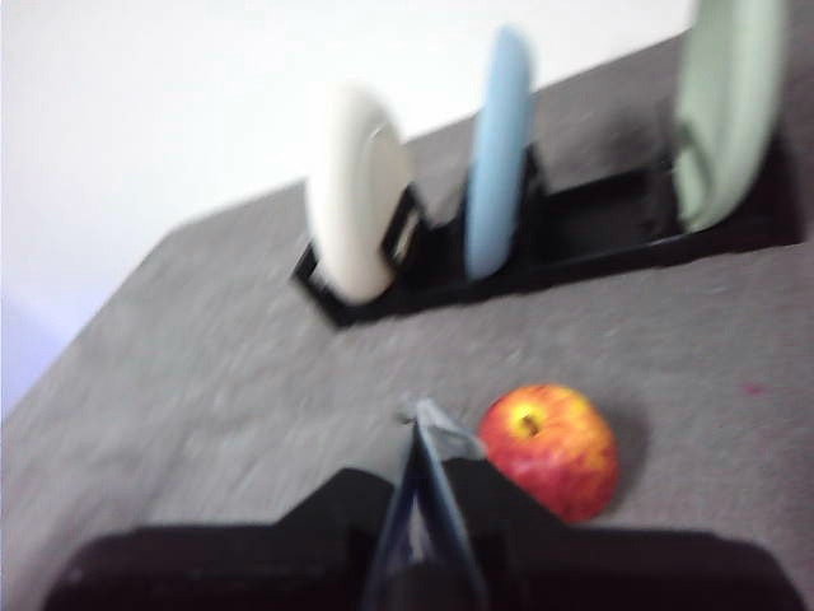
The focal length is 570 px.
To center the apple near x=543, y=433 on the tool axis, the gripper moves 7 cm right and 10 cm down.
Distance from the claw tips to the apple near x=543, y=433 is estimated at 18 cm.
